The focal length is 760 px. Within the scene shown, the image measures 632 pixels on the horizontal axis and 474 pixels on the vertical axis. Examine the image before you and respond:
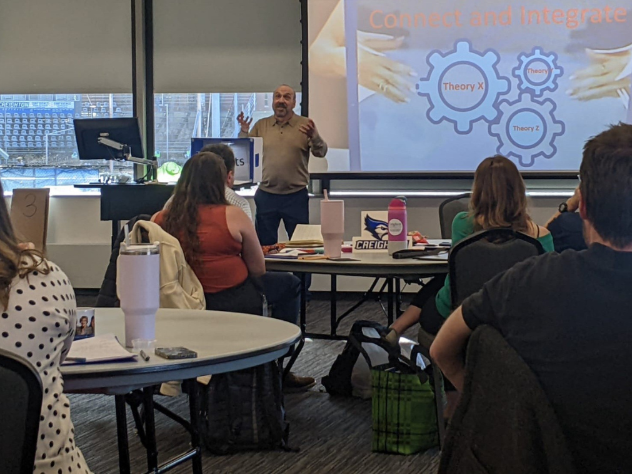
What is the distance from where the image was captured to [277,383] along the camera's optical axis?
2.86 metres

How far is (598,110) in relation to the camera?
18.2 feet

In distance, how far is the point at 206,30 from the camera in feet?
20.7

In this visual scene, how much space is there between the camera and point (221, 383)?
280cm

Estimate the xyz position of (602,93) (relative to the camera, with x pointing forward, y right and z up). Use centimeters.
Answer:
(553, 209, 104)

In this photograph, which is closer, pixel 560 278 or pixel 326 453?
pixel 560 278

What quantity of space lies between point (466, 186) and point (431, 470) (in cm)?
347

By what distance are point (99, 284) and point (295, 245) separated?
3354mm

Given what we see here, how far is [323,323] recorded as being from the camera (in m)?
5.20

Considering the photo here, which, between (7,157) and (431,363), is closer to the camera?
(431,363)

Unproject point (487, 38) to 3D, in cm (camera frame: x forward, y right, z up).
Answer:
(555, 125, 145)

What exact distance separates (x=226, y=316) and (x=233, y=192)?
1889mm

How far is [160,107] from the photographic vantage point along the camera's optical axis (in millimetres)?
6492

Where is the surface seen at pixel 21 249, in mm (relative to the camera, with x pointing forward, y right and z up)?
(1349, -529, -23)

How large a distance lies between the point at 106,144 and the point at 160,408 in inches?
140

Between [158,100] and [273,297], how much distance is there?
3.50 meters

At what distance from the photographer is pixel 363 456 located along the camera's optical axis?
278cm

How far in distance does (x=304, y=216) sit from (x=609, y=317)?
439 cm

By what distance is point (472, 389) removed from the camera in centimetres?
114

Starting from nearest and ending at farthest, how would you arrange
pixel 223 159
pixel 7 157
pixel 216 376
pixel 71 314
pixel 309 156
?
pixel 71 314, pixel 216 376, pixel 223 159, pixel 309 156, pixel 7 157

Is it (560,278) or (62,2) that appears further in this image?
(62,2)

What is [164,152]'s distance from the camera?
21.4 ft

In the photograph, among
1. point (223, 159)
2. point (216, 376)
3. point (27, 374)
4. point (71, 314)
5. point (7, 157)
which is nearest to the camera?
point (27, 374)
